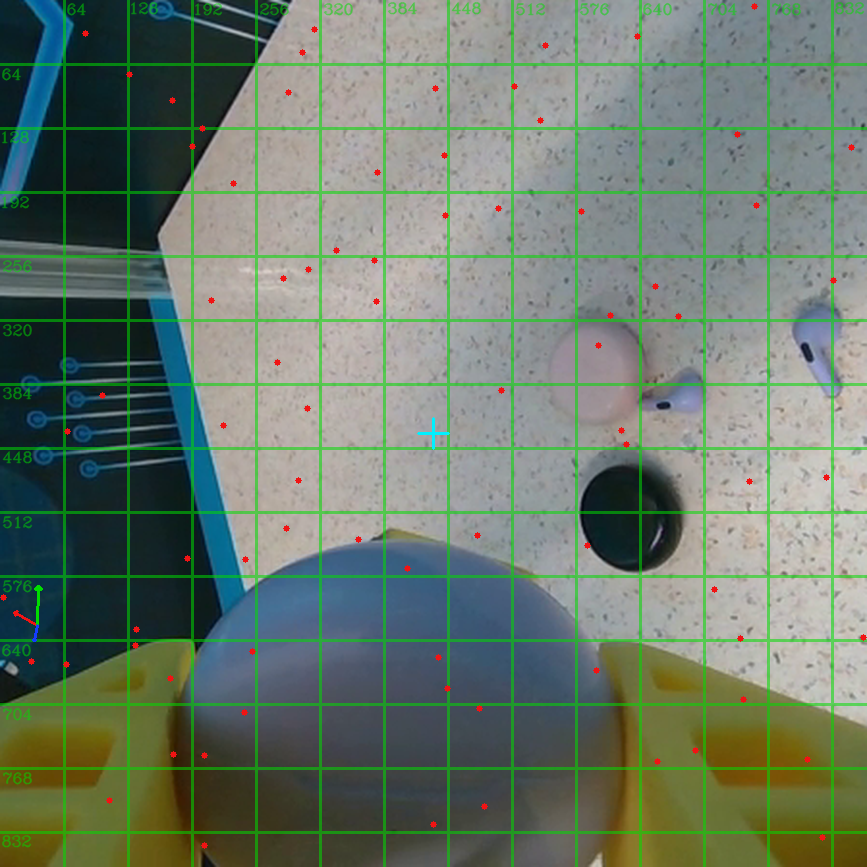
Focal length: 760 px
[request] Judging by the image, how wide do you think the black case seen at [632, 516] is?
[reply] Maybe 46 millimeters.
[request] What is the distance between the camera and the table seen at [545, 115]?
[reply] I'd say 384 millimeters.
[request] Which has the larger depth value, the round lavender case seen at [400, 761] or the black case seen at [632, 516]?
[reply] That would be the black case.
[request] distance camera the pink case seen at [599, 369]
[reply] About 350 millimeters from the camera.
